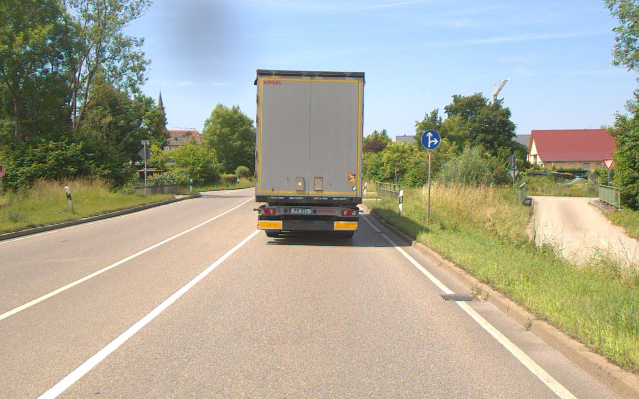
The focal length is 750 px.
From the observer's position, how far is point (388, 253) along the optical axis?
1598 cm

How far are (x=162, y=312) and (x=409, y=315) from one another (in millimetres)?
2848

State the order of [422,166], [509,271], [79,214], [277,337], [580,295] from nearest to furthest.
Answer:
[277,337]
[580,295]
[509,271]
[79,214]
[422,166]

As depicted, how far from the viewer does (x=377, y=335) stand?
24.8 ft

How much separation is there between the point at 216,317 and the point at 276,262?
5.78 metres

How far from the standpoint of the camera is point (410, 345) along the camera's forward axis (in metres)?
7.11

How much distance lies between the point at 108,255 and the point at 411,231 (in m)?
8.22

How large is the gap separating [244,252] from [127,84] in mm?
42361

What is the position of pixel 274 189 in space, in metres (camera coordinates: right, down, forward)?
(-1.02, -0.22, 17.32)

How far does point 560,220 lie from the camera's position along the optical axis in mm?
32419

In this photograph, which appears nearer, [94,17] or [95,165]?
[95,165]

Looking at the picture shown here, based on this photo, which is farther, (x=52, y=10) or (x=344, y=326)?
(x=52, y=10)

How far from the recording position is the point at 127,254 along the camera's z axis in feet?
50.2

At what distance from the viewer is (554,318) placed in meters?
7.68

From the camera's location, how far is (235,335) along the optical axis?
24.6 feet

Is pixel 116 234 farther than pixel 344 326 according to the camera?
Yes

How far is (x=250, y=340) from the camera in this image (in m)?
7.21

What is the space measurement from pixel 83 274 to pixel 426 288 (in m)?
5.47

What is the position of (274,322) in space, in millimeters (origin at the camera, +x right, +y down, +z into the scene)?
(-489, 1272, 8181)

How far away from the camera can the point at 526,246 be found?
46.3 ft

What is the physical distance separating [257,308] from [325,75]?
925 centimetres

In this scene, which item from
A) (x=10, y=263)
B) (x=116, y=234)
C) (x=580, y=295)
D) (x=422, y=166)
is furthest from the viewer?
(x=422, y=166)

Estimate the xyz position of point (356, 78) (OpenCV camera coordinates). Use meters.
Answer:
(0.87, -2.67, 17.27)
